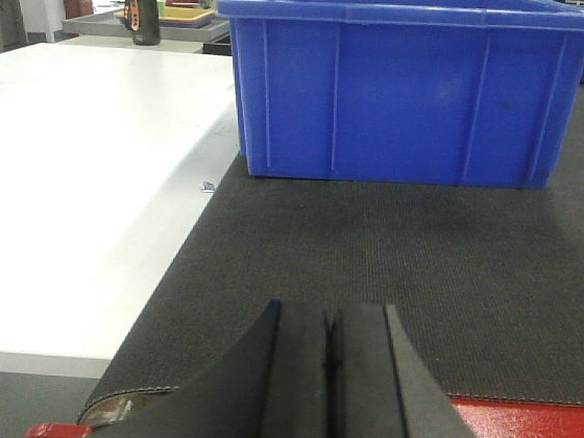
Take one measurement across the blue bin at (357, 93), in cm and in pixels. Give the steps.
Actual size ≈ 31.5 cm
Edges: (238, 93), (575, 93)
Size in the image = 575 − 238 = 337 px
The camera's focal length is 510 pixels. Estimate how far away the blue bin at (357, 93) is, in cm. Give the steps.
Distance from the camera = focal length × actual size / size in the image = 510 × 31.5 / 337 = 47.7 cm
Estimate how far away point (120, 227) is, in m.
0.460
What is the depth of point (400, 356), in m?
0.096
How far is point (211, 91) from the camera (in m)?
0.950
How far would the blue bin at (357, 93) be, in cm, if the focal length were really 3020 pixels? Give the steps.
Distance from the camera = focal length × actual size / size in the image = 3020 × 31.5 / 337 = 282.3 cm
